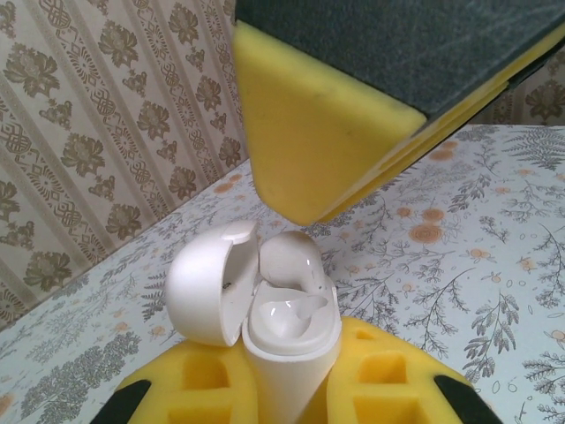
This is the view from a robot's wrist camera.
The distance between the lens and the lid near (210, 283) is sixty-three millimetres.
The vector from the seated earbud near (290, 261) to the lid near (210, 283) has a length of twenty-five millimetres.
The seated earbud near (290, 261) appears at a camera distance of eighty-three millimetres.
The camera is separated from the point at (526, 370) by two hundred seventy-six millimetres.
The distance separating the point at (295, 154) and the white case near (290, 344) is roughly thirty-five millimetres.
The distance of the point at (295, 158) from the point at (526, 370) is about three hundred nineteen millimetres.
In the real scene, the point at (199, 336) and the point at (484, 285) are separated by three hundred sixty-six millimetres, point to point.
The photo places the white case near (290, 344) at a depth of sixty-three millimetres.
